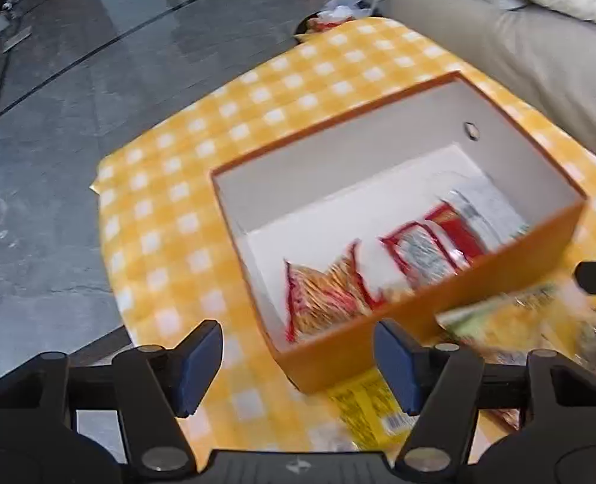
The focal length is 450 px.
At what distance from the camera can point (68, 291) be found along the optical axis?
108.5 centimetres

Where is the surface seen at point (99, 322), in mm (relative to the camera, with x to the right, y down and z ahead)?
(-483, 199, 1006)

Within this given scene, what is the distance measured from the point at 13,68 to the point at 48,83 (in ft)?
2.215

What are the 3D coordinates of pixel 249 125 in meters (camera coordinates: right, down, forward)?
(-0.071, -0.170, 0.640)

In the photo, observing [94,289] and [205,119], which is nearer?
[205,119]

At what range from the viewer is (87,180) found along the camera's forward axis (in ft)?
4.380

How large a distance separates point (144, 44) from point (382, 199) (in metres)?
1.764

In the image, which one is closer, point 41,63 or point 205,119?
point 205,119

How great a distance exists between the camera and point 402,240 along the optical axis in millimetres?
458

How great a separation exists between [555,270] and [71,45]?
256.8 cm

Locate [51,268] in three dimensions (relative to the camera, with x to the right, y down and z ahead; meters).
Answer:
(-0.706, 0.082, 1.149)

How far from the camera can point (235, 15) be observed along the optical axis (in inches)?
69.85

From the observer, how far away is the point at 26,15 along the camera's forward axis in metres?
2.925

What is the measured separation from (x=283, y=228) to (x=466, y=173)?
22.7 centimetres

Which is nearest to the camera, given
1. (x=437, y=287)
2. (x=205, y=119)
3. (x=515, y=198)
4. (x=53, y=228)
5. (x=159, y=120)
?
(x=437, y=287)

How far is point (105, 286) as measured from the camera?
1.064 metres

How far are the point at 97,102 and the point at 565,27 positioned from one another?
5.399ft

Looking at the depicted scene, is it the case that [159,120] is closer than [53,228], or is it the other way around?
[53,228]

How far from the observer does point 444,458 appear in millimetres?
62

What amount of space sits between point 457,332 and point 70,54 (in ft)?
7.904

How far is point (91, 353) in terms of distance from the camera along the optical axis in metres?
0.958

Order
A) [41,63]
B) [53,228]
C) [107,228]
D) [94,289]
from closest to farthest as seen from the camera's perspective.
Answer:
[107,228], [94,289], [53,228], [41,63]

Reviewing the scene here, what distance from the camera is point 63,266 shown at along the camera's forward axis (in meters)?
1.140
